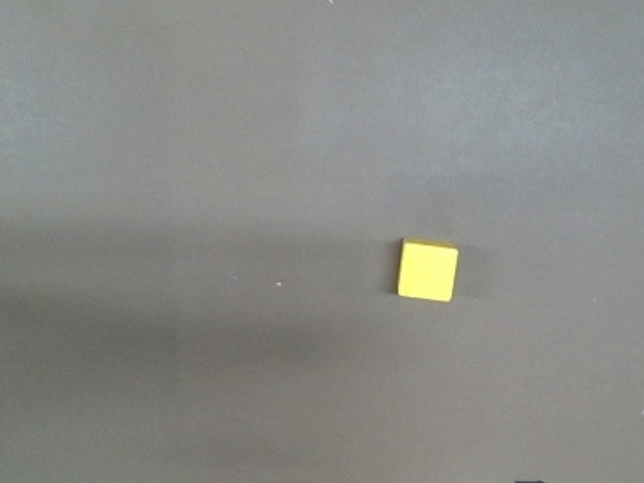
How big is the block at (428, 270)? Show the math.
Physical size ≈ 5.6 cm
Edges: (397, 266), (458, 274)
Apparent size = √((458 − 397)² + (274 − 266)²) = 62 px
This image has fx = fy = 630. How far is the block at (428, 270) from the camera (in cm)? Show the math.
Distance from the camera = focal length × physical size ÷ apparent size = 630 × 5.6 ÷ 62 = 56.9 cm
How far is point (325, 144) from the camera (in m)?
0.60
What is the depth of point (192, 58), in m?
0.60
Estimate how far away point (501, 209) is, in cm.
60.7
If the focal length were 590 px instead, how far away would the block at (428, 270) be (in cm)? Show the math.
Distance from the camera = focal length × physical size ÷ apparent size = 590 × 5.6 ÷ 62 = 53.3 cm
